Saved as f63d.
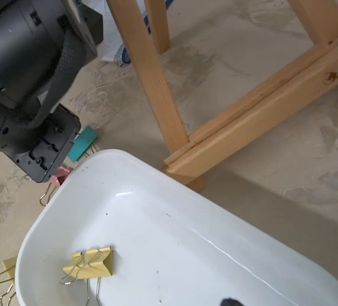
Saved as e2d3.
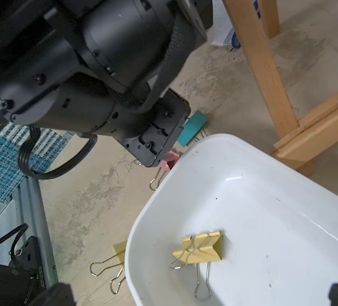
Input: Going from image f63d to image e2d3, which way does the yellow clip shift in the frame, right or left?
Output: right
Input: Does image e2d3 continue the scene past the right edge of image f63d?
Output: no
